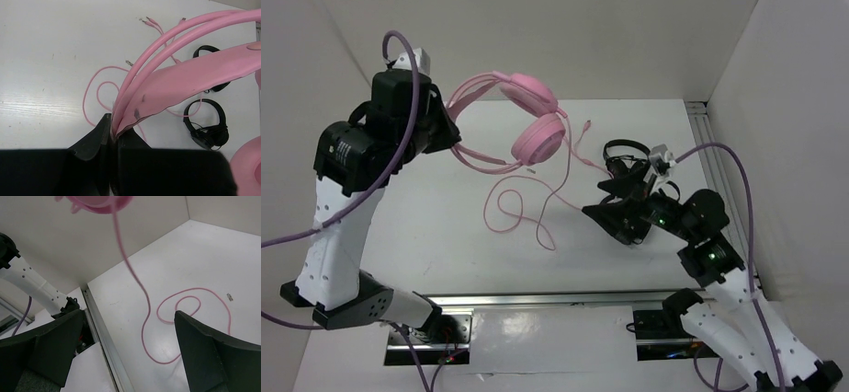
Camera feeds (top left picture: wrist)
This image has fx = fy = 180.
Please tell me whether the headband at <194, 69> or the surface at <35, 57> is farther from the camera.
I think the surface at <35, 57>.
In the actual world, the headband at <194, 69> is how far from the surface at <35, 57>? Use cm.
That's roughly 53.1 centimeters.
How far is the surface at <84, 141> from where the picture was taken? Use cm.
9.0 centimeters, roughly.
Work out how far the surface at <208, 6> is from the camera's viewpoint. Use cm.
About 72.9 centimeters from the camera.
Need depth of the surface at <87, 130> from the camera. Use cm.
Roughly 54.1 centimeters.
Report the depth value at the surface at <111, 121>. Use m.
It's 0.122 meters away.
